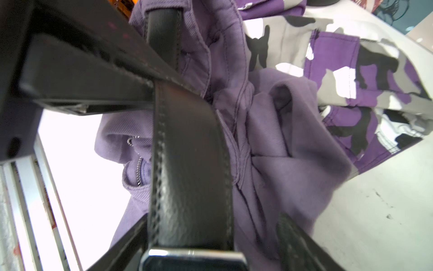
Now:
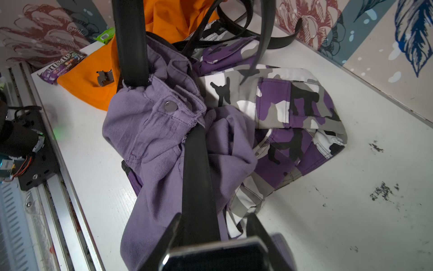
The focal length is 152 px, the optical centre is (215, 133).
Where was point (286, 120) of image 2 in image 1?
[351, 95]
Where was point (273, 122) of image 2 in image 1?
[331, 98]
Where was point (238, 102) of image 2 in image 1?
[278, 66]
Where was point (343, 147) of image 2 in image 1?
[419, 139]
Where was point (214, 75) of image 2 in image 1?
[248, 21]
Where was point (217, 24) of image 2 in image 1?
out of view
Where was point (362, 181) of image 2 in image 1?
out of view
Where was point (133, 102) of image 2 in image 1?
hidden
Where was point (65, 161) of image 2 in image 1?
[40, 135]
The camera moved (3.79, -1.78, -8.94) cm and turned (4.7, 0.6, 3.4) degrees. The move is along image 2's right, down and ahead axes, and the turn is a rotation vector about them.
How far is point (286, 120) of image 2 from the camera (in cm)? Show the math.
Same point in image 1: (351, 95)
Lens distortion: small
With the camera's turn undone = (351, 95) rotated by (-4.7, -0.6, -3.4) degrees = (344, 101)
Shift in x = 344 - 286 = 58 px
Pixels from centre = 344 - 215 = 129 px
Depth = (focal length * move right - pixels from centre * move ahead) / shift = (152 * 3.79 - 129 * (-8.94)) / 58 = (576.08 - (-1153.26)) / 58 = 1729.34 / 58 = 29.8 cm
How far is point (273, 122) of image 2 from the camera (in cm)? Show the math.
Same point in image 1: (331, 98)
Lens distortion: small
With the camera's turn undone = (331, 98) rotated by (-4.7, -0.6, -3.4) degrees = (325, 105)
Shift in x = 325 - 273 = 52 px
Pixels from centre = 325 - 215 = 110 px
Depth = (focal length * move right - pixels from centre * move ahead) / shift = (152 * 3.79 - 110 * (-8.94)) / 52 = (576.08 - (-983.4)) / 52 = 1559.48 / 52 = 30.0 cm
